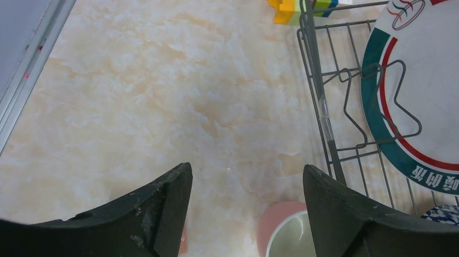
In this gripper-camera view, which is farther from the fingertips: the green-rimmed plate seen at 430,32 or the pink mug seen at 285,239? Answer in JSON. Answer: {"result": "green-rimmed plate"}
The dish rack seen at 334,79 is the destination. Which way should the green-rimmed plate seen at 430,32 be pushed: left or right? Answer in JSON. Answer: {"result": "left"}
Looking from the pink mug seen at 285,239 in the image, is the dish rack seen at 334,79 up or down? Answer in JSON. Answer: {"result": "up"}
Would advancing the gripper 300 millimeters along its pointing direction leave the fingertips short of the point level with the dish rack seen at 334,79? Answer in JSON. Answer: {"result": false}
